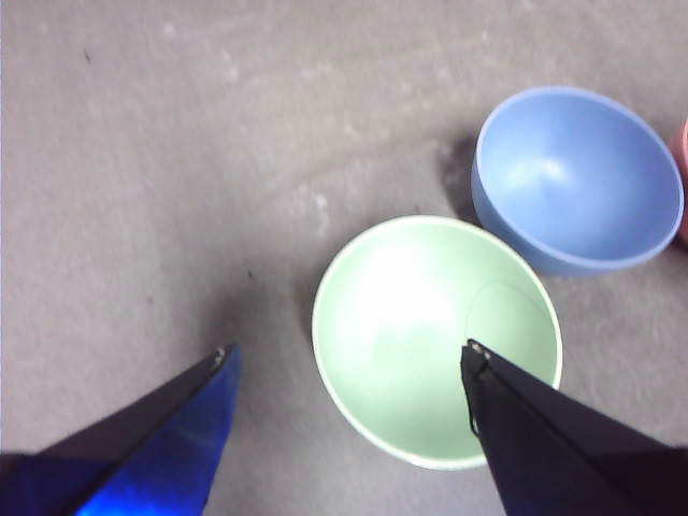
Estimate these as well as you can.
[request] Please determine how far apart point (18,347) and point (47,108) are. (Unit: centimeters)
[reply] I get 21.7 cm.
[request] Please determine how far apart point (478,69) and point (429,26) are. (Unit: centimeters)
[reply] I get 7.3 cm.
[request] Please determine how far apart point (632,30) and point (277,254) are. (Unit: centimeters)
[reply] I get 45.9 cm.
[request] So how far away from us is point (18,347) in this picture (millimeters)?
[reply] Its depth is about 346 mm.
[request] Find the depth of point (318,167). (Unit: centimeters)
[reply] The camera is 42.7 cm from point (318,167).
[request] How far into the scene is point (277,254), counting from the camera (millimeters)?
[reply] Somewhere near 390 mm.
